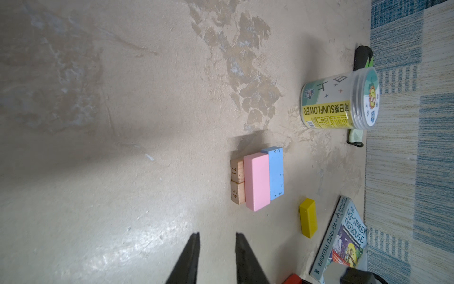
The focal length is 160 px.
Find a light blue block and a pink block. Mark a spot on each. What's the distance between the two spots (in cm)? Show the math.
Light blue block: at (275, 152), depth ~ 20.3 cm
Pink block: at (256, 162), depth ~ 18.5 cm
Offset in the image plane ~ 3.0 cm
Depth offset = 20.3 - 18.5 = 1.8 cm
Distance = sqrt(offset in the image plane**2 + depth offset**2) = sqrt(3.0**2 + 1.8**2) = 3.5 cm
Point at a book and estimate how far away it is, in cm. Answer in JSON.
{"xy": [344, 243], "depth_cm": 37.2}
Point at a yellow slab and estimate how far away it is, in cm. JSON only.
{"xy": [308, 212], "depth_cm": 28.8}
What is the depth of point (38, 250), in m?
0.111
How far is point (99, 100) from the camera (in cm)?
12.5
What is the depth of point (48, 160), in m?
0.111
